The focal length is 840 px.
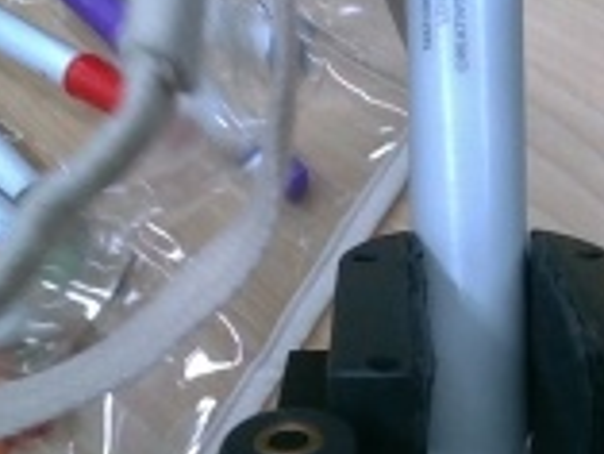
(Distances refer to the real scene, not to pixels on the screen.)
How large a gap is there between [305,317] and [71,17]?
154 mm

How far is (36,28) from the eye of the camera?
12.56 inches

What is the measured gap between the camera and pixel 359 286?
3.61 inches

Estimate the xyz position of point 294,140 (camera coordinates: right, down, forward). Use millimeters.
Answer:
(-2, -30, 297)

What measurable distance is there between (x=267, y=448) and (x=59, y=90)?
0.274 m

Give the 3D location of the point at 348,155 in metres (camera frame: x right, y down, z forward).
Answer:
(0.017, -0.025, 0.291)

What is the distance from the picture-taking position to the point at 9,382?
28.5 centimetres

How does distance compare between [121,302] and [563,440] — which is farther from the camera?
[121,302]

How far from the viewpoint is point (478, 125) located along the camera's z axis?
0.100 m

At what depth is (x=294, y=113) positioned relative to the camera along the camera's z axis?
11.72 inches

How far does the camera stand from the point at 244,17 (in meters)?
0.310

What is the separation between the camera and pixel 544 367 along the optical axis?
90 mm

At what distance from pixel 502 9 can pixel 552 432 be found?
0.169ft

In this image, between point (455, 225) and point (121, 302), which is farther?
point (121, 302)

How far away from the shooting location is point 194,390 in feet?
0.906

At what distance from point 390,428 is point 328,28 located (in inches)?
9.86

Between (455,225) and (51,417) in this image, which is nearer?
(455,225)

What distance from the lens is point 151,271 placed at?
0.960 feet

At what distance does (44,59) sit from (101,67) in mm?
23

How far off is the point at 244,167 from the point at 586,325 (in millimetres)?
225

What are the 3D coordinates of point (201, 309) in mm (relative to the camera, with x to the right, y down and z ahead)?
(-32, 28, 283)
